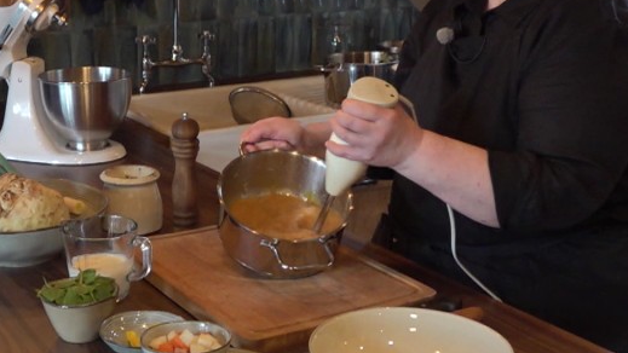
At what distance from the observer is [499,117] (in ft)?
5.68

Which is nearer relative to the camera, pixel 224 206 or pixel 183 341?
pixel 183 341

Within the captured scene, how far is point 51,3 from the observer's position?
7.53 ft

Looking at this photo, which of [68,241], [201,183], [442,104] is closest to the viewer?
[68,241]

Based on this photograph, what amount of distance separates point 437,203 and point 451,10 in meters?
0.34

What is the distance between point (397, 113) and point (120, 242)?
1.44 ft

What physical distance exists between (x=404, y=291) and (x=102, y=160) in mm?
980

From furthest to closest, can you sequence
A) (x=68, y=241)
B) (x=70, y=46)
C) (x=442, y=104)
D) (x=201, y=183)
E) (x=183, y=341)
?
(x=70, y=46) > (x=201, y=183) > (x=442, y=104) > (x=68, y=241) > (x=183, y=341)

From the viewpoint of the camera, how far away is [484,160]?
5.05 ft

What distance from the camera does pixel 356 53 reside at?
324 cm

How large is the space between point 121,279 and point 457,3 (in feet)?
2.54

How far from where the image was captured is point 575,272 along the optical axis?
5.69ft

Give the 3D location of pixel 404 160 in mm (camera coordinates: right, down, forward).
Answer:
(129, -24, 1527)

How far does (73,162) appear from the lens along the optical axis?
2.27 metres

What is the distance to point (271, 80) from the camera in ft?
10.7

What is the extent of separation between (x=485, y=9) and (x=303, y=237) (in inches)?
21.4

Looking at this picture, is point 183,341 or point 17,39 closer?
point 183,341

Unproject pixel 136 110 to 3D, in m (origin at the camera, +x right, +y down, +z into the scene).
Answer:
(-0.48, -0.18, 2.85)

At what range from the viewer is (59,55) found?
2.99m

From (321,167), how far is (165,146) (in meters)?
0.83

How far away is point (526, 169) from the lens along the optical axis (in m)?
1.54

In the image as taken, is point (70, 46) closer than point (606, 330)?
No

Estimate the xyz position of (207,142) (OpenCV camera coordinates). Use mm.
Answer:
(-261, -84, 2580)
